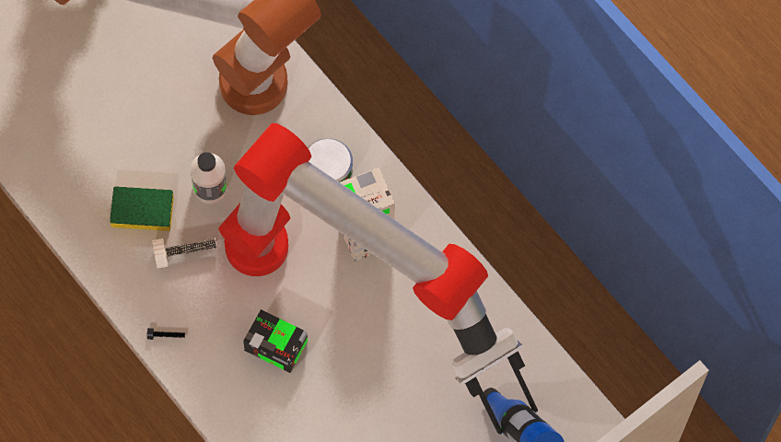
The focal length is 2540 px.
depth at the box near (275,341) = 14 ft
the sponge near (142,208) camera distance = 14 ft
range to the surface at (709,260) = 14 ft
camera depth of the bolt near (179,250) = 14 ft
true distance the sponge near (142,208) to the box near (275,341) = 1 ft
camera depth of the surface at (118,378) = 16 ft
